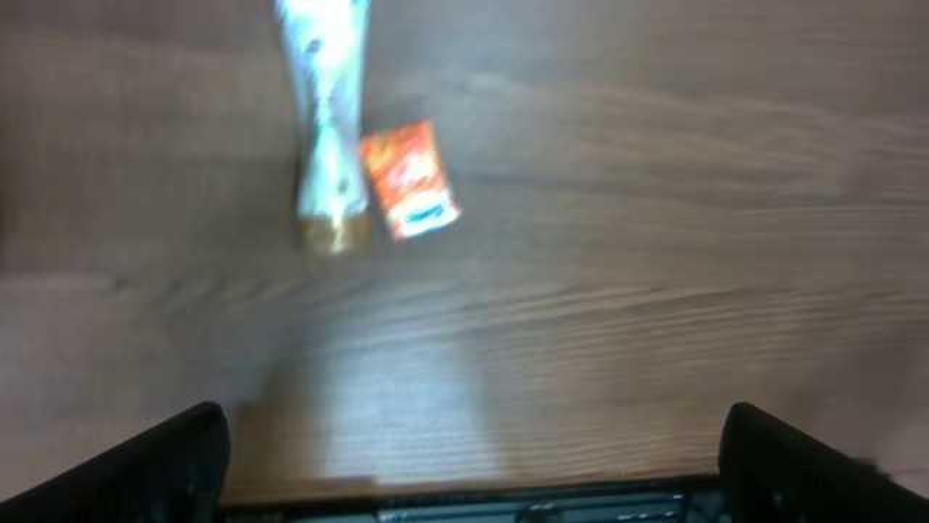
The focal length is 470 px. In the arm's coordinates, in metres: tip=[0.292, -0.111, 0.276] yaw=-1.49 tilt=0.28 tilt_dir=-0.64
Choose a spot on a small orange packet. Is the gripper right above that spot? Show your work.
Small orange packet: pixel (414, 191)
Spot straight below the gripper: (397, 224)
Gap right in the picture ≈ 0.012 m
Gap up in the picture ≈ 0.024 m
Picture right, in the arm's axes = (cos(yaw), sin(yaw)) = (cos(-1.49), sin(-1.49)) = (0.081, -0.997)
Picture up, in the arm's axes = (-sin(yaw), cos(yaw)) = (0.997, 0.081)
Move = gap right * picture right + gap up * picture up = 0.012 * (0.081, -0.997) + 0.024 * (0.997, 0.081) = (0.025, -0.010) m
Target = tip + move = (0.292, -0.111) + (0.025, -0.010) = (0.317, -0.121) m
Length of the move = sqrt(0.025^2 + (-0.010)^2) = 0.027 m
Lined up (within 0.02 m)? 0.027 >= 0.02, so no
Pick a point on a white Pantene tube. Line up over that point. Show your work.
White Pantene tube: pixel (324, 23)
Spot straight below the gripper: (397, 224)
Gap right in the picture ≈ -0.042 m
Gap up in the picture ≈ 0.127 m
Picture right, in the arm's axes = (cos(yaw), sin(yaw)) = (cos(-1.49), sin(-1.49)) = (0.081, -0.997)
Picture up, in the arm's axes = (-sin(yaw), cos(yaw)) = (0.997, 0.081)
Move = gap right * picture right + gap up * picture up = -0.042 * (0.081, -0.997) + 0.127 * (0.997, 0.081) = (0.123, 0.052) m
Target = tip + move = (0.292, -0.111) + (0.123, 0.052) = (0.415, -0.059) m
Length of the move = sqrt(0.123^2 + 0.052^2) = 0.134 m
Lined up already (within 0.02 m)? 0.134 >= 0.02, so no
